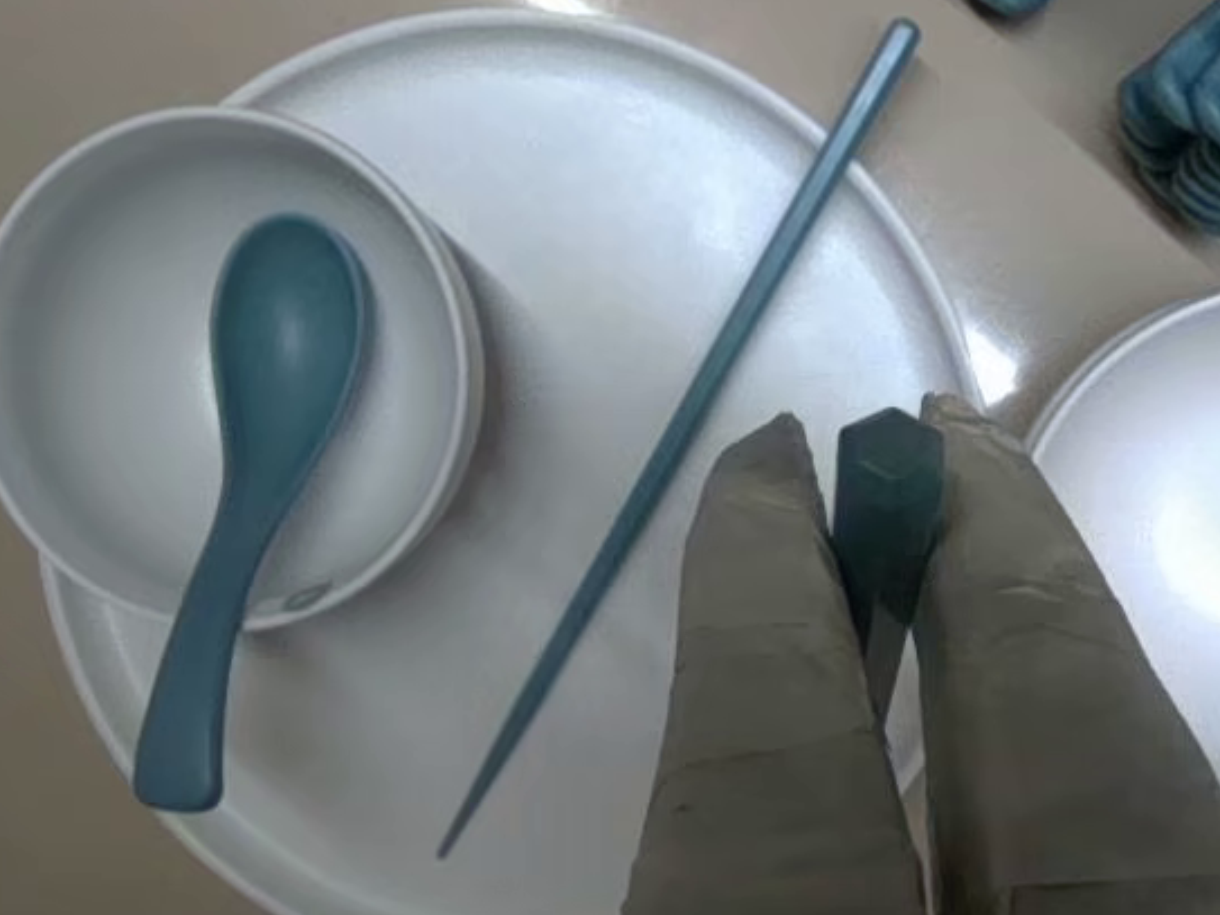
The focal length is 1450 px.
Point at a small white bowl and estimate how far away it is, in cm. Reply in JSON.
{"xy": [84, 329], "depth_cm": 35.0}
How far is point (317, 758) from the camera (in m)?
0.391
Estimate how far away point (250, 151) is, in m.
0.321
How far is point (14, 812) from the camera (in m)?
0.408
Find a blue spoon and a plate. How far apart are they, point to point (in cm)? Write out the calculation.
Blue spoon: at (241, 486), depth ≈ 35.0 cm
Plate: at (668, 171), depth ≈ 36.3 cm
Gap across the image ≈ 13.0 cm
Depth gap = 36.3 − 35.0 = 1.3 cm
Straight-line distance = √(gap across the image² + depth gap²) = √(13.0² + 1.3²) = 13.1 cm
